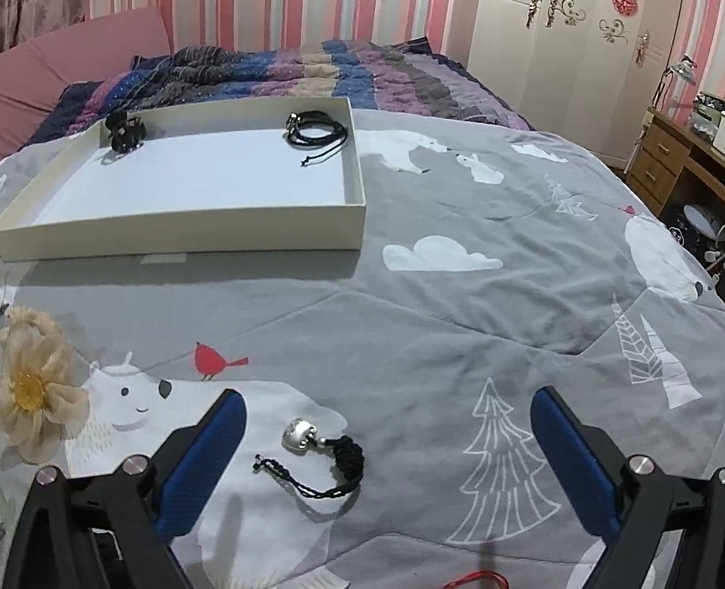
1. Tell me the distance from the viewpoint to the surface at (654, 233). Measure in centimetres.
28.8
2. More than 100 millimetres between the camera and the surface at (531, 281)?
Yes.
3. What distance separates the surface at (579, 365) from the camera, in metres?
0.180
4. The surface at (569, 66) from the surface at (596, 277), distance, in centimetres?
244.5
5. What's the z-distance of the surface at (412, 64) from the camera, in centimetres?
170.2
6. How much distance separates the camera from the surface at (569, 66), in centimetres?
175.1
